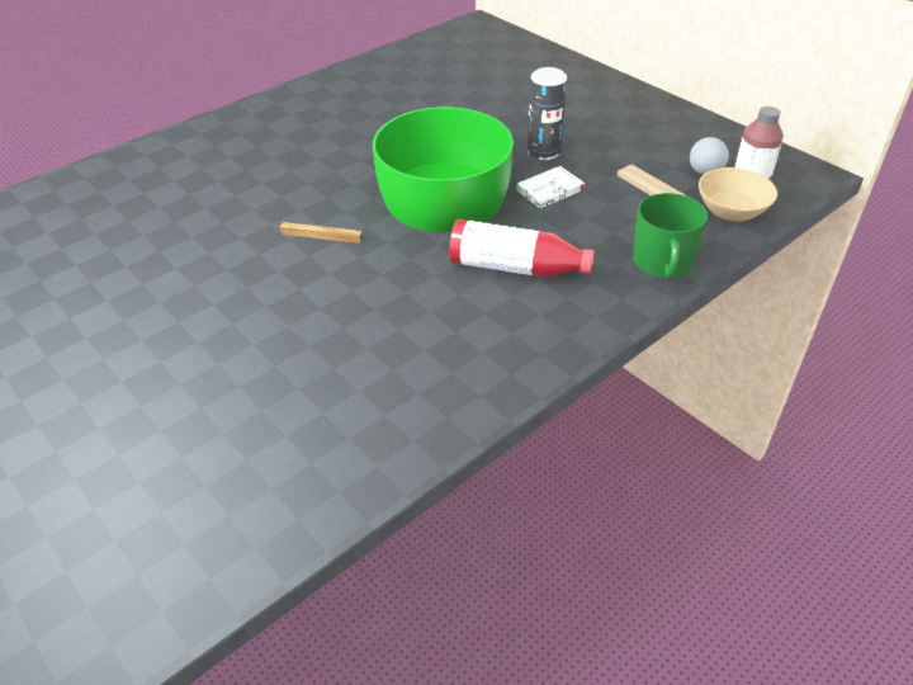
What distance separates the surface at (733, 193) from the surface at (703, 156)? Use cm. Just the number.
7
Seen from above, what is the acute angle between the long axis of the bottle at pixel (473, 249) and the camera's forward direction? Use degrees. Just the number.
74
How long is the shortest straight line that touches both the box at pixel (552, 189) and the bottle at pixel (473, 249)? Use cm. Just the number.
11
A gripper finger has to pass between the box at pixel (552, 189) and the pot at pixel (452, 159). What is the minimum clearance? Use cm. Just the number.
2
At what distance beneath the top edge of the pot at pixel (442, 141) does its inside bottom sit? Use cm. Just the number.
9
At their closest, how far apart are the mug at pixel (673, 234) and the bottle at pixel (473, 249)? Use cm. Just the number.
6
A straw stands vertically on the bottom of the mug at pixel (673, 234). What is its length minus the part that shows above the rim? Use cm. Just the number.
8
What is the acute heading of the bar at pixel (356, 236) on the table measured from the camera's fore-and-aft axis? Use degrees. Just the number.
78
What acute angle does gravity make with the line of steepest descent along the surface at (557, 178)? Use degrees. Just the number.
90
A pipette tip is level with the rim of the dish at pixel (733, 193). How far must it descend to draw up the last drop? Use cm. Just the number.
3
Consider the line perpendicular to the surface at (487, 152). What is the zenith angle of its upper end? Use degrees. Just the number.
81
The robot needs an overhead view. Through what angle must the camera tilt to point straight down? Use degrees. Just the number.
46
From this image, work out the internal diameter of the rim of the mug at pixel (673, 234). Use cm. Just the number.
8
